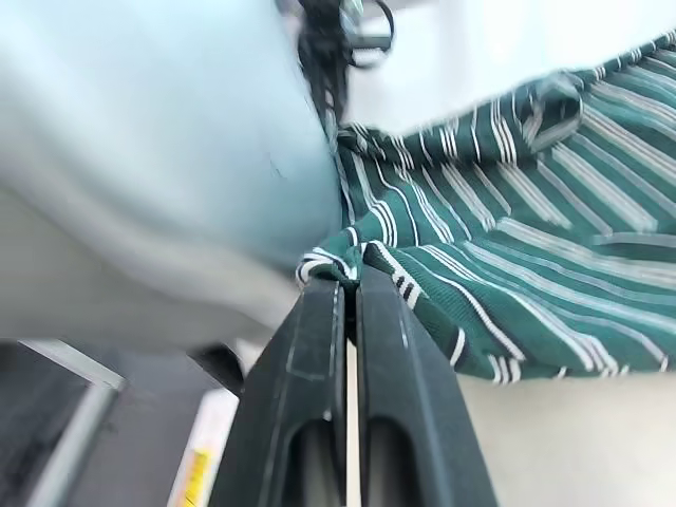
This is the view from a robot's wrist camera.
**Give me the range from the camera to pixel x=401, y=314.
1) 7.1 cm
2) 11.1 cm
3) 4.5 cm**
1)

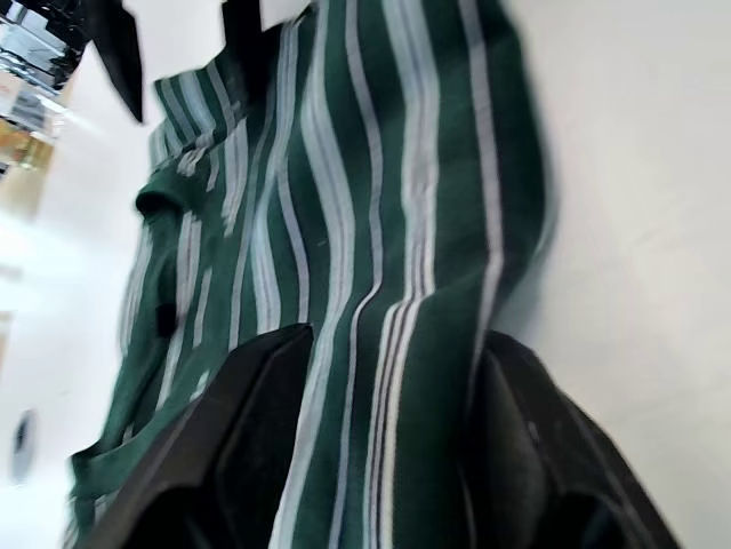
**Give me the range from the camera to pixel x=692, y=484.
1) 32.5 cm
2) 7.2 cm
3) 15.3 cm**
2)

